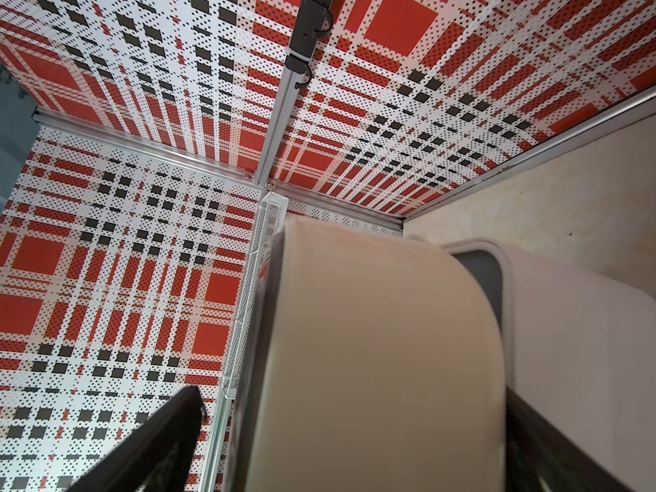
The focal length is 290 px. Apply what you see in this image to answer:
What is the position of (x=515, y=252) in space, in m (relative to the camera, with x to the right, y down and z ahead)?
(0.076, 0.002, 0.115)

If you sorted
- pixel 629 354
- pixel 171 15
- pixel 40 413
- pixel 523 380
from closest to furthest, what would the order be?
pixel 523 380 → pixel 629 354 → pixel 171 15 → pixel 40 413

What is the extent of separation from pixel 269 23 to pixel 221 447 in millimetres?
775

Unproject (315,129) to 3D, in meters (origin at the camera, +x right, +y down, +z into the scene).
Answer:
(-0.024, -0.220, 0.583)

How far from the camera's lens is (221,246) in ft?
2.50

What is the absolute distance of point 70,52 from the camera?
1.593 ft

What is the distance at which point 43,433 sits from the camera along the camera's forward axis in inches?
23.10

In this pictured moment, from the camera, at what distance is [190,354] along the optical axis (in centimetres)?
69.6

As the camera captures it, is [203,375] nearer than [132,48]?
No

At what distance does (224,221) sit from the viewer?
0.77 m

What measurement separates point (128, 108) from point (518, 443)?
2.533 feet

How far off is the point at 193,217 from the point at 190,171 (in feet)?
0.38

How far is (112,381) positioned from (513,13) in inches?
36.24

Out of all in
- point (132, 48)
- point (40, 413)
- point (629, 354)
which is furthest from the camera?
point (40, 413)

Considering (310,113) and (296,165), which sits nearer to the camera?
(310,113)

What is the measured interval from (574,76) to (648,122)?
4.30 inches

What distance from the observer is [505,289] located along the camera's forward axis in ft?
0.36

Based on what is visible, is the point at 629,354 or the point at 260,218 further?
the point at 260,218

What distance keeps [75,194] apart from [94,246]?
118mm

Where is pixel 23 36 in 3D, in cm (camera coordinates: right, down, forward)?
(-48.5, -31.1, 47.0)

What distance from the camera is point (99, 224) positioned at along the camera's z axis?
67.8 cm

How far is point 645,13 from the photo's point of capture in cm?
32.4

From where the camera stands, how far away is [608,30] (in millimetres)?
347
